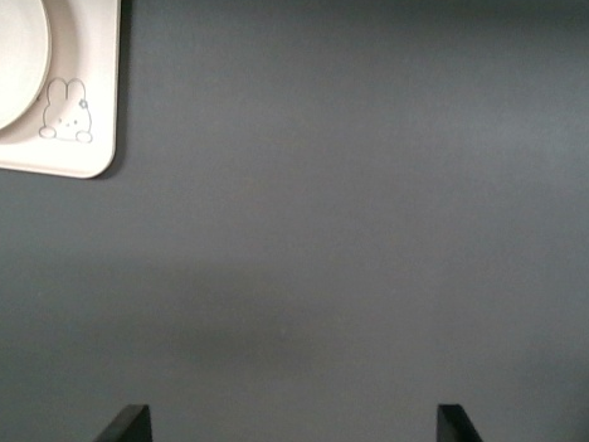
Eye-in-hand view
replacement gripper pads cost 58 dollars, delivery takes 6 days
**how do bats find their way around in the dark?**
many bats make high-pitched sounds and listen for the echoes.

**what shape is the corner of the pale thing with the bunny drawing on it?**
its corner is rounded.

**the depth at the tray at <88, 59> in cm?**
51.0 centimeters

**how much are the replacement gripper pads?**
58 dollars

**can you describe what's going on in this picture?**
a mostly empty dark grey surface is seen from above. in the top left there's part of a pale tray with a simple bunny drawing and a round, pale item on it. two dark gripper tips poke in along the bottom edge.

**Which one's nearer, the spot at <35, 233> or the spot at <369, 33>?**
The spot at <369, 33>

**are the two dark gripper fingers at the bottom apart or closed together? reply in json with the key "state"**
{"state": "apart"}

